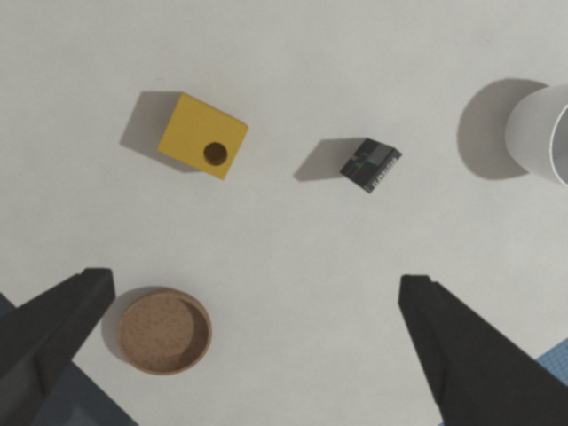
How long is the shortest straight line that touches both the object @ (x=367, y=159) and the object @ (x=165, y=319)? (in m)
0.20 m
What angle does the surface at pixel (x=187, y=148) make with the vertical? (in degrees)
90 deg
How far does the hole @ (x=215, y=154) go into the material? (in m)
0.03 m
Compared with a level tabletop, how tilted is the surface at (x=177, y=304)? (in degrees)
0 deg
